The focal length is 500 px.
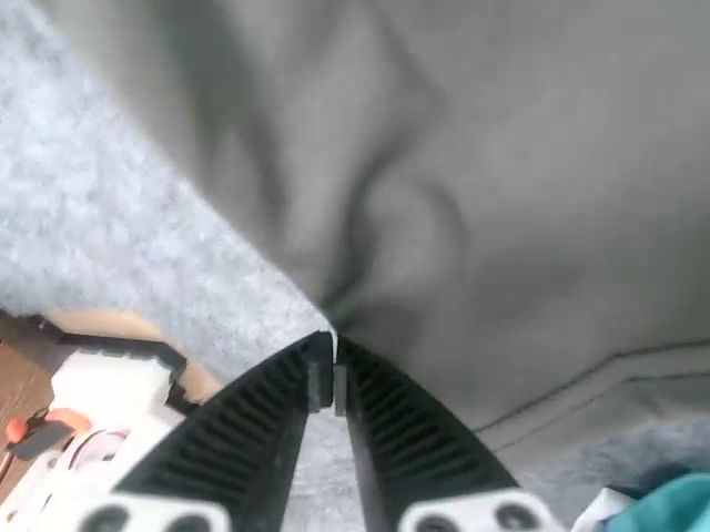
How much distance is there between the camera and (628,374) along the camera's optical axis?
156 mm

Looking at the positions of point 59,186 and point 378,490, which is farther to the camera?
point 59,186

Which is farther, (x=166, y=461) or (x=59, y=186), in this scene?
(x=59, y=186)

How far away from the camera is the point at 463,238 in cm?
13.3

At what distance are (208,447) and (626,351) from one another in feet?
0.402

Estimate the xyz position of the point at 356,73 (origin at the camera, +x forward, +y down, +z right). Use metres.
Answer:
(0.118, -0.045, -0.002)

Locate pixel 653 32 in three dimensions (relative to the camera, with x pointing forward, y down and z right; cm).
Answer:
(9.6, -4.5, 5.5)

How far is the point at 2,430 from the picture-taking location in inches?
10.16

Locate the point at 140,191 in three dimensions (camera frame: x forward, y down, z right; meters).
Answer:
(0.160, -0.024, -0.072)

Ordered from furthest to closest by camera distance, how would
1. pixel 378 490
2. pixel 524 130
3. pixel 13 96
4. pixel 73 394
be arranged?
pixel 73 394
pixel 13 96
pixel 524 130
pixel 378 490

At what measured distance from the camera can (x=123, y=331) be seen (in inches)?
8.88

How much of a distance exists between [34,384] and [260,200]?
0.655 feet

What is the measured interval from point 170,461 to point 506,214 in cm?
9.6

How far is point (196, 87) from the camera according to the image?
12.9cm

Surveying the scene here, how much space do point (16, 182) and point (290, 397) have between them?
13.6 cm

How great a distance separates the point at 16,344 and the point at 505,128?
0.248 meters

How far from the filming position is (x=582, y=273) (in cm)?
13.7

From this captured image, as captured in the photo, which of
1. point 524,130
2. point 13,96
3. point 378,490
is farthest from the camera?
point 13,96

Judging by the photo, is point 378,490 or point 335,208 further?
point 335,208

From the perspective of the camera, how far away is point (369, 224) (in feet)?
0.442

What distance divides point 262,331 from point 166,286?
0.040 m

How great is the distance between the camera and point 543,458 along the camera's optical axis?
0.194 m

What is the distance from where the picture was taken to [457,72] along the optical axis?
0.113m
